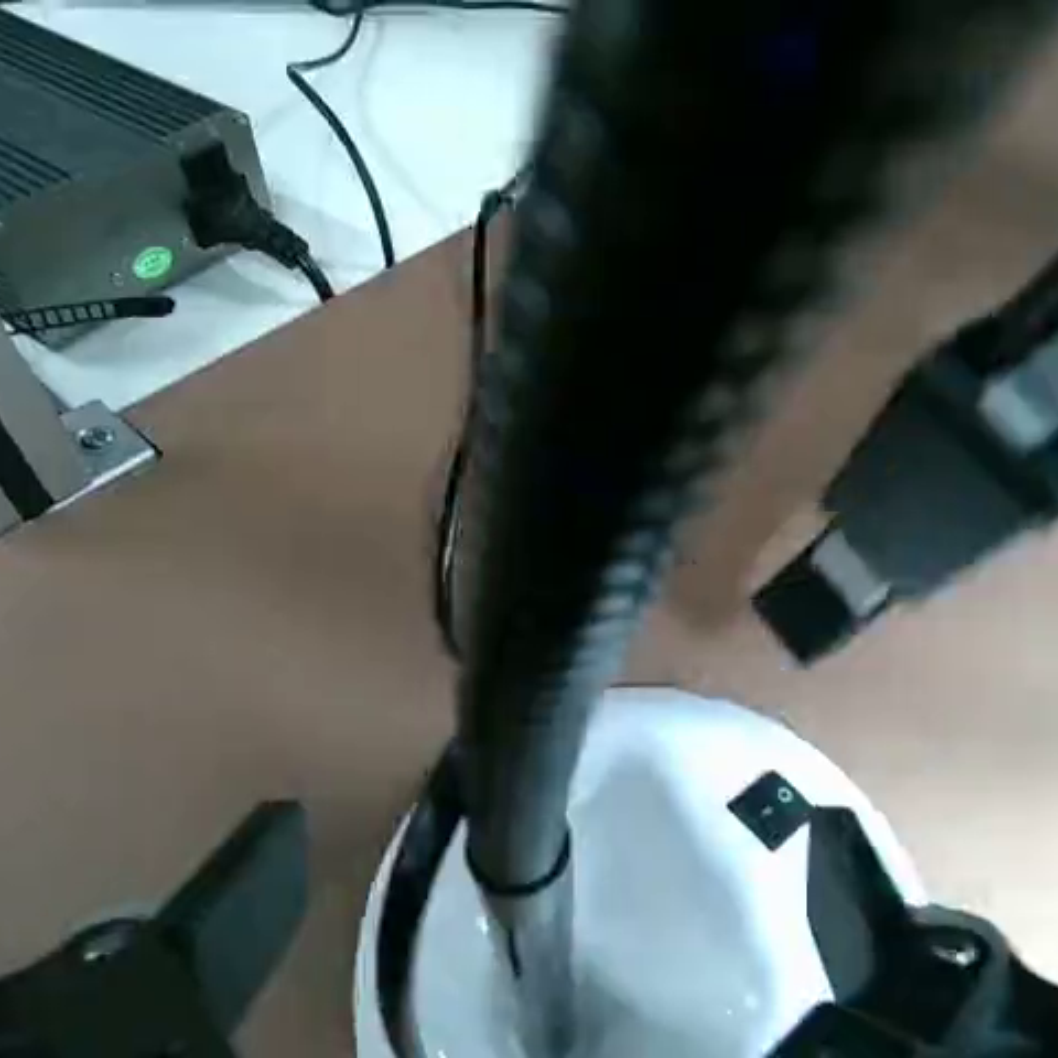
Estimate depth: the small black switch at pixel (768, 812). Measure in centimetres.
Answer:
22.1 cm.
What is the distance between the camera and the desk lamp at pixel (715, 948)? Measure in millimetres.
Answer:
That's 202 mm.
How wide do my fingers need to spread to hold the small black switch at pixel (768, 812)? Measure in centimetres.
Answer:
About 1.7 cm, judging by the image.
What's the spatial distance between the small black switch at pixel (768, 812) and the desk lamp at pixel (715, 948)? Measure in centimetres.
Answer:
Close to 3.6 cm.
